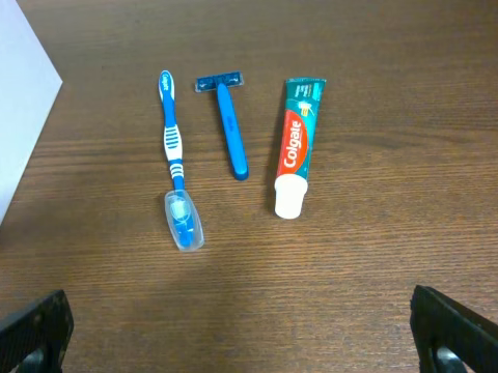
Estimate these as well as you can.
> camera to the blue razor at column 217, row 82 distance pls
0.301 m.
> How should the TCP move, along its own three axes, to reach the toothpaste tube at column 304, row 87?
Right: 0.060 m, up: 0.028 m and forward: 0.221 m.
> Sideways distance, fingertips to the blue razor at column 217, row 82?
Left: 0.014 m.
